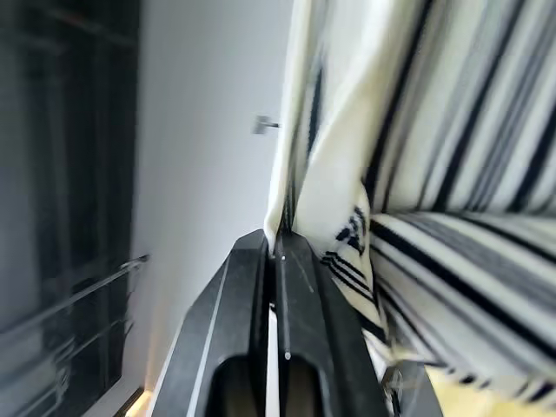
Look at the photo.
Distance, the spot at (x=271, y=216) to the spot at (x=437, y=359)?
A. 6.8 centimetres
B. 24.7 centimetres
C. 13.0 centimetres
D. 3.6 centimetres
A
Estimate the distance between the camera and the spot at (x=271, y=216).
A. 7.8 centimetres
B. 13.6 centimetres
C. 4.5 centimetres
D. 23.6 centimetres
A
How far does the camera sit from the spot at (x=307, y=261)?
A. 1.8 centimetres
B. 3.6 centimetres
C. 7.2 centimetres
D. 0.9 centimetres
C
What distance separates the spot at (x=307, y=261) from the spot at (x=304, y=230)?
1.6 centimetres
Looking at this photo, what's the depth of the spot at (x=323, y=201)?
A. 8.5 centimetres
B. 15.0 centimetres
A
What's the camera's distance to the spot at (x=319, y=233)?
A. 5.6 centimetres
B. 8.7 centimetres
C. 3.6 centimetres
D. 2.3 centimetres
B
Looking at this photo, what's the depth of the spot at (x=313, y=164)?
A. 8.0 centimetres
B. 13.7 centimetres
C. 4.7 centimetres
A
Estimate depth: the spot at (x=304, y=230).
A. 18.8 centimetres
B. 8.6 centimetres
B
